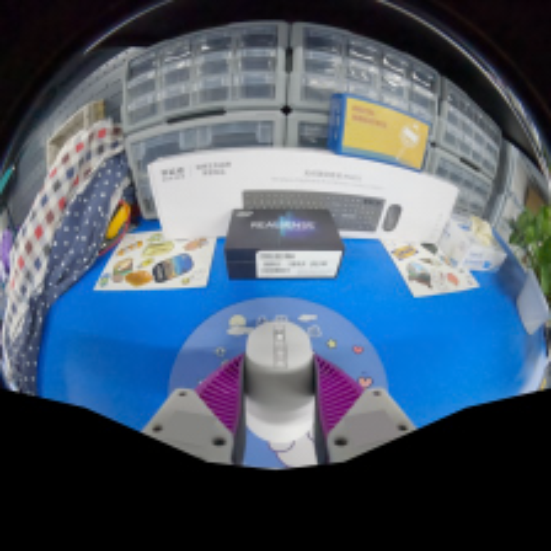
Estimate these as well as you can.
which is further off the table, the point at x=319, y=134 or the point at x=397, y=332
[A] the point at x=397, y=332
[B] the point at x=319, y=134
B
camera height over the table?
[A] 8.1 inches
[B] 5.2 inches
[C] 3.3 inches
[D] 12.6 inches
A
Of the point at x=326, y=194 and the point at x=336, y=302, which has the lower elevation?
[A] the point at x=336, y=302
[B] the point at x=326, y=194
A
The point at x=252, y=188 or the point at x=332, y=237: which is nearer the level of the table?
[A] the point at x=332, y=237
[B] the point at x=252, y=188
A
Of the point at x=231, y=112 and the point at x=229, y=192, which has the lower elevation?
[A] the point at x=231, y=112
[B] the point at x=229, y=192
B
